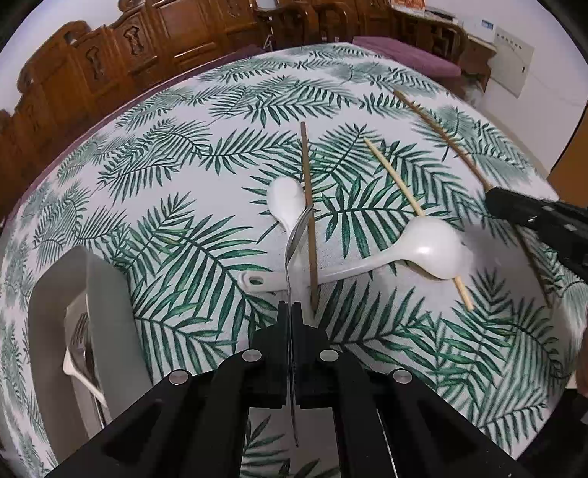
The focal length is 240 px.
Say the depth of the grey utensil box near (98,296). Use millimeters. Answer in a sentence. The camera sees the grey utensil box near (98,296) at a depth of 121 mm.
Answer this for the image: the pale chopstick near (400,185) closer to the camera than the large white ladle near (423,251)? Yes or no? No
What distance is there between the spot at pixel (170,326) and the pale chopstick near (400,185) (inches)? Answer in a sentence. The real-world distance between the spot at pixel (170,326) and the pale chopstick near (400,185) is approximately 8.8 in.
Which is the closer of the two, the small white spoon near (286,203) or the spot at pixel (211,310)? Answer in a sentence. Between the small white spoon near (286,203) and the spot at pixel (211,310), the one closer to the camera is the spot at pixel (211,310).
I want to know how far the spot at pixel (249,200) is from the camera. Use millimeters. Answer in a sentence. Relative to the camera, the spot at pixel (249,200) sits at a depth of 202 mm.
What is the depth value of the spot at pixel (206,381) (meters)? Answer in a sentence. Measured from the camera, the spot at pixel (206,381) is 0.068 m away.
